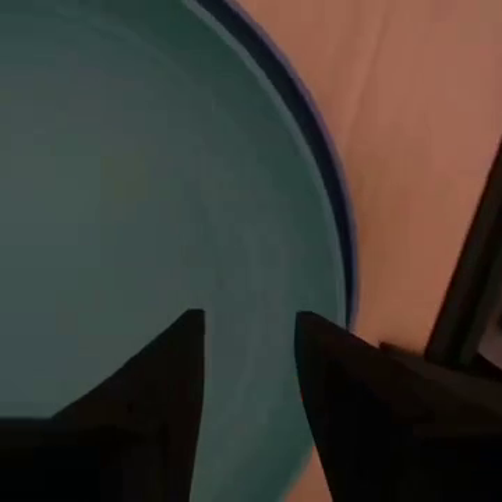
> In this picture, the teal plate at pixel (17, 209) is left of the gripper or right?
left
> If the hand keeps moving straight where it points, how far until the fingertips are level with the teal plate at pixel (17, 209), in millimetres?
81 millimetres
